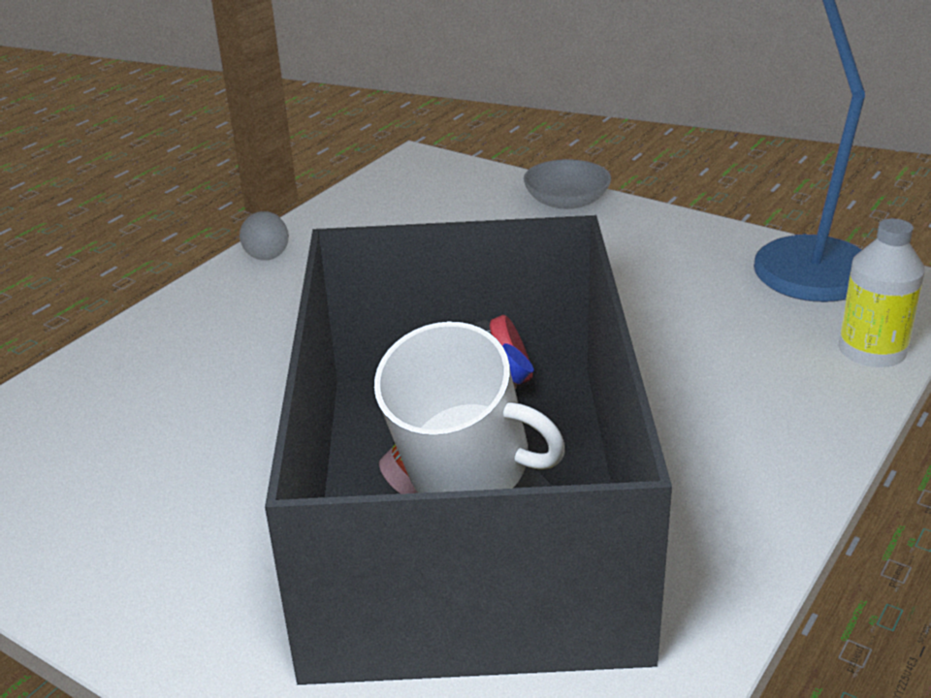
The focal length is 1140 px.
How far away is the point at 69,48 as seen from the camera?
4.874 meters

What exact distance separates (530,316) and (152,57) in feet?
13.290

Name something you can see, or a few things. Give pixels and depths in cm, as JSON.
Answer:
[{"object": "mug", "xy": [452, 395], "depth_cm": 83.2}, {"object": "bowl", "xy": [566, 183], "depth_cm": 147.4}]

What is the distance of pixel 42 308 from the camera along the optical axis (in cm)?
312.2

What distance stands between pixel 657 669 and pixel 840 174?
1.914 ft

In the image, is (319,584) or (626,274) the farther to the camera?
(626,274)

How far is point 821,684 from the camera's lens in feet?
6.456

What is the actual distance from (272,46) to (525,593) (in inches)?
110.69

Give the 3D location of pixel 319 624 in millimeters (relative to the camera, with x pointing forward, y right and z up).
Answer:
(788, -101, -190)

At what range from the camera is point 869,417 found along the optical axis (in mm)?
1055

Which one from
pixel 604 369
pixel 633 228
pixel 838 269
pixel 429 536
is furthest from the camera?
pixel 633 228

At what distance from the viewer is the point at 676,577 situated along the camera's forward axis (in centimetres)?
89.6

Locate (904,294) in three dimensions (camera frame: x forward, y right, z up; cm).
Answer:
(107.5, 41.3, 5.2)

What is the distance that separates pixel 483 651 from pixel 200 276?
2.213 ft

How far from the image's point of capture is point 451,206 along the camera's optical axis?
1.448 metres

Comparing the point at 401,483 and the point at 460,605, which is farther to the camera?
the point at 401,483

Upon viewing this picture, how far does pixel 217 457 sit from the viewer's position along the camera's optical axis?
3.424ft

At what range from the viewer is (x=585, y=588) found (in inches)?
30.57
